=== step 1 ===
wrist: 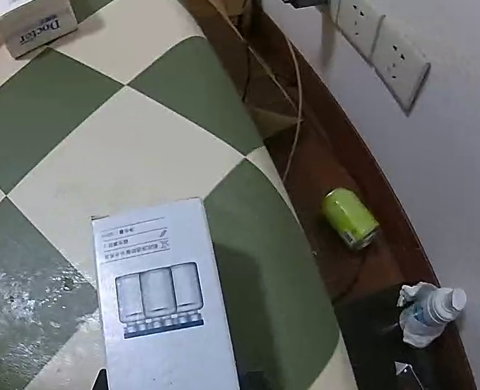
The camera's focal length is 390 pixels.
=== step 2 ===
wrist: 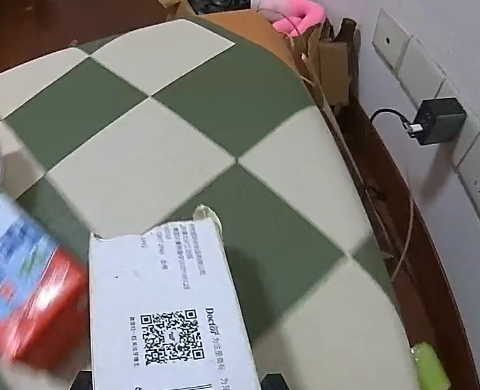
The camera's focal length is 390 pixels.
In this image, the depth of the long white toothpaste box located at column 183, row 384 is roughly 9.2 cm.
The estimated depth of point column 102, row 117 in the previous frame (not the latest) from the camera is 17.7 cm.
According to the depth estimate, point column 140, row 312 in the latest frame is 10.5 cm from the camera.
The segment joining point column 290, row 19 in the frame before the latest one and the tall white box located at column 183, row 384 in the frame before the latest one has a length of 72.5 cm.
